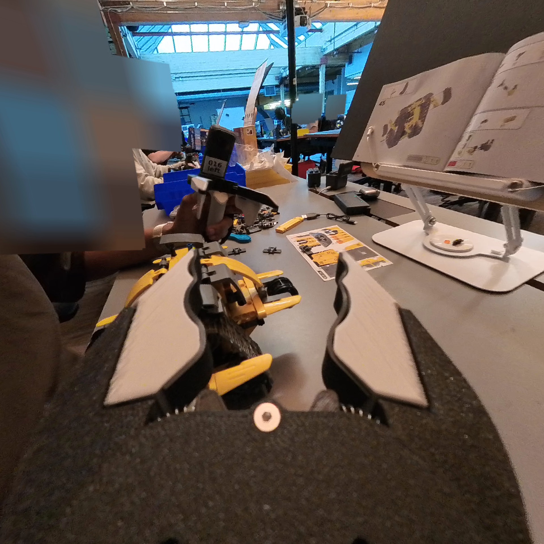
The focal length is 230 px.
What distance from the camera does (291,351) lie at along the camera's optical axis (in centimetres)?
26.1

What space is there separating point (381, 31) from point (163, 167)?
4.344ft

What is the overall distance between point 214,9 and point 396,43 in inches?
255.05

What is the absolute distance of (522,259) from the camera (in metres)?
0.355

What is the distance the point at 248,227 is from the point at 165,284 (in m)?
0.498

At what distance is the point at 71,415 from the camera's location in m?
0.055

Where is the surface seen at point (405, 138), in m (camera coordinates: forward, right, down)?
(0.352, 0.205, -0.207)

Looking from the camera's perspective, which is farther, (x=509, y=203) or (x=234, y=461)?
(x=509, y=203)

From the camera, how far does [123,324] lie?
81 mm

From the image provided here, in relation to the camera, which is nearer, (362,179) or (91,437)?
(91,437)

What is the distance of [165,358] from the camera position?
0.069 metres

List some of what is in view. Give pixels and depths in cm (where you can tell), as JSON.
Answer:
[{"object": "sticker sheet", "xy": [338, 250]}, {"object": "open instruction booklet", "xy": [441, 118], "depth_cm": 30.4}, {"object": "white stand", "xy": [459, 265], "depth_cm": 36.1}]

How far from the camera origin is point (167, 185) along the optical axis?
681 mm

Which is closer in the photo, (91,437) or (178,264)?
(91,437)

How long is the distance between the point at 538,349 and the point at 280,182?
0.933 m

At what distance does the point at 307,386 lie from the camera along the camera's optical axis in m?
0.224

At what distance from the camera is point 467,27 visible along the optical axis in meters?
0.288

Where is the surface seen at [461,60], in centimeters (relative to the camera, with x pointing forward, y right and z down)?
(28.8, 23.9, -26.7)
